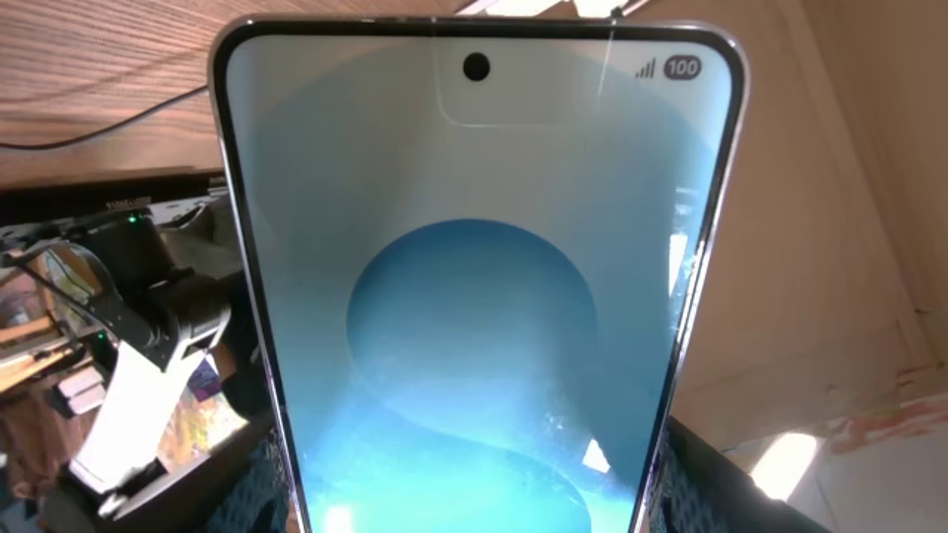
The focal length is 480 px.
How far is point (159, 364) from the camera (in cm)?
42.9
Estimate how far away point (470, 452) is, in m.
0.087
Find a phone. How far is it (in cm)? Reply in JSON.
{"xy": [479, 160], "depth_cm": 6.7}
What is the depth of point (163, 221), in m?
0.483
